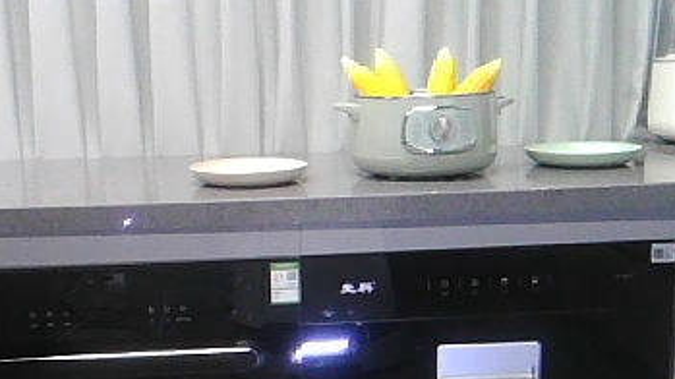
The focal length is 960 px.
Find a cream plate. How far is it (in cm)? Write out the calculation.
Location: (233, 171)
Edge pixels: (192, 172), (302, 172)
Span in pixels = 302 - 192 = 110 px
True span ≈ 17.8 cm
Distance from the camera = focal length × true span / span in pixels = 960 × 17.8 / 110 = 155.3 cm
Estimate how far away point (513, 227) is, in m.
1.47
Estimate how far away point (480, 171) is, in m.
1.58
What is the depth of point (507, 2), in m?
2.02
